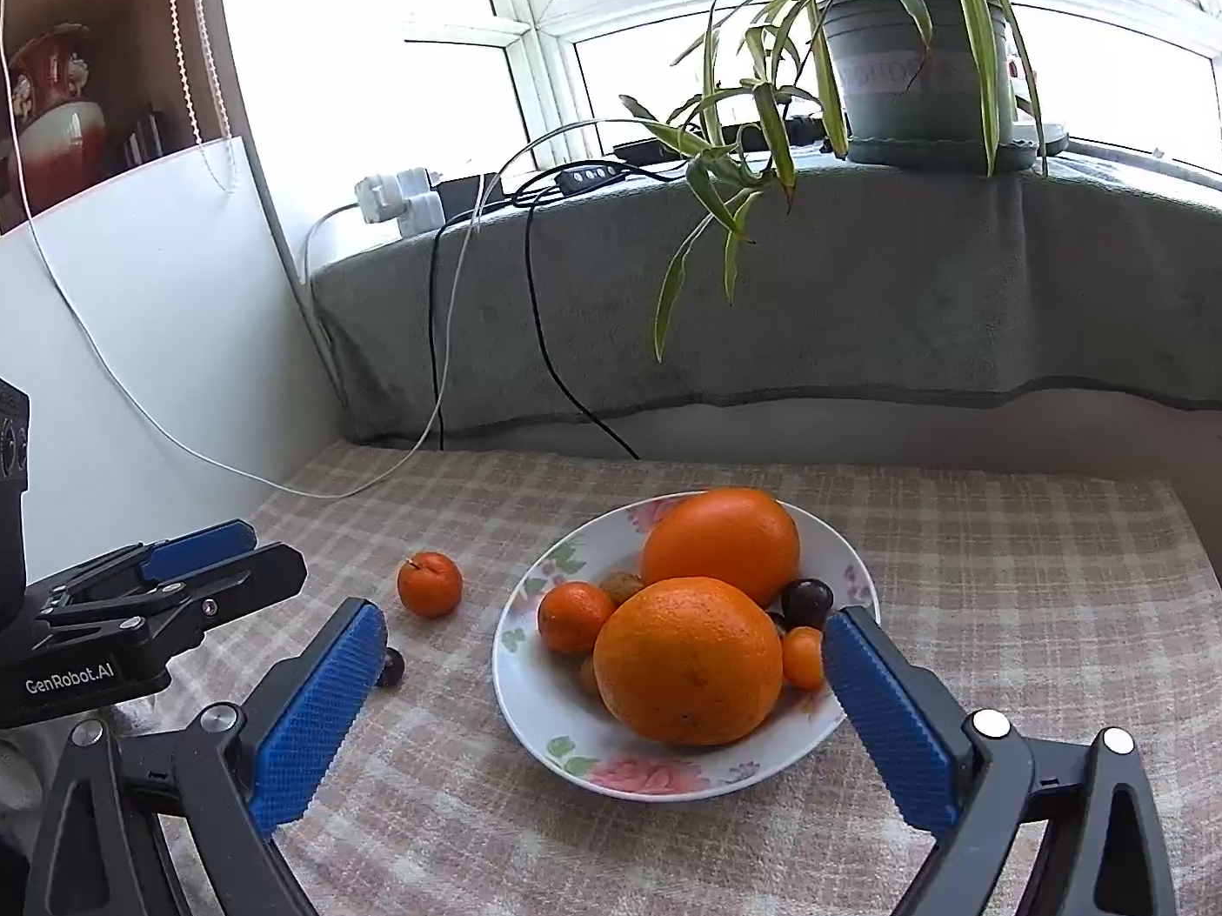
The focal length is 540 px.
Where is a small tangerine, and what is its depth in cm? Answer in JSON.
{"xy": [572, 616], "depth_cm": 23.5}
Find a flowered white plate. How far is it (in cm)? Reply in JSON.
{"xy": [648, 772], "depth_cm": 18.0}
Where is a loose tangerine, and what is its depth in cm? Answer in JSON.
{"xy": [429, 585], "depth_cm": 30.2}
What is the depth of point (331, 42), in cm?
47.6
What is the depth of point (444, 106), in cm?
77.0
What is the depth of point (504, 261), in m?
0.40
